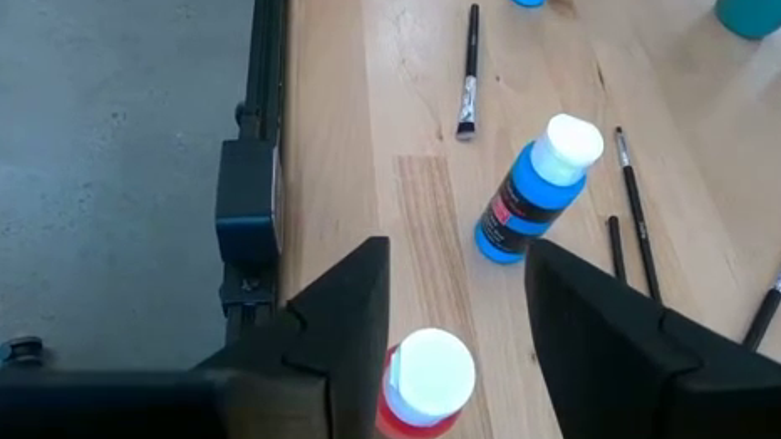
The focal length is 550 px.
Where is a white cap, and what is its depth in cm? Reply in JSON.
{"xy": [433, 364], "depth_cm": 17.0}
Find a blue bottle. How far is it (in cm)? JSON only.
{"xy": [540, 188], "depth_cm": 25.5}
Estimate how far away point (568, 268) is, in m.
0.090
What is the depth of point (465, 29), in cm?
42.2
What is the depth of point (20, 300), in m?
0.981
